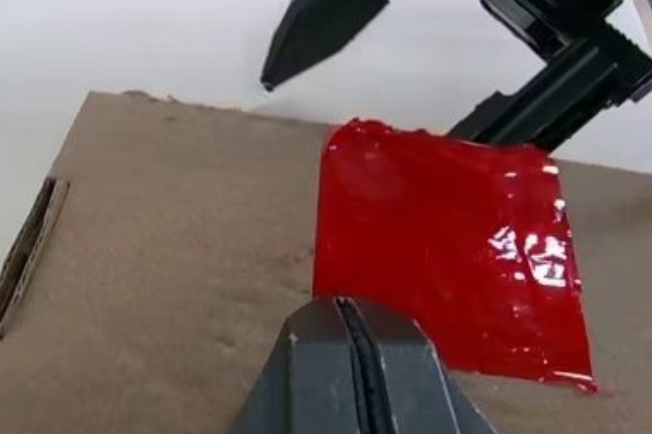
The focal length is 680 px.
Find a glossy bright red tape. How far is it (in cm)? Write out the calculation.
Pixel: (440, 229)
Edge pixels: (317, 230), (576, 270)
Size in the image = √((576 − 317)² + (270 − 230)²) = 262 px
True size ≈ 4.7 cm
Depth = focal length × true size ÷ size in the image = 680 × 4.7 ÷ 262 = 12.2 cm
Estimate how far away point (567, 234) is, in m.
0.13
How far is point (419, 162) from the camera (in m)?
0.13
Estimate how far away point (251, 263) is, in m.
0.12
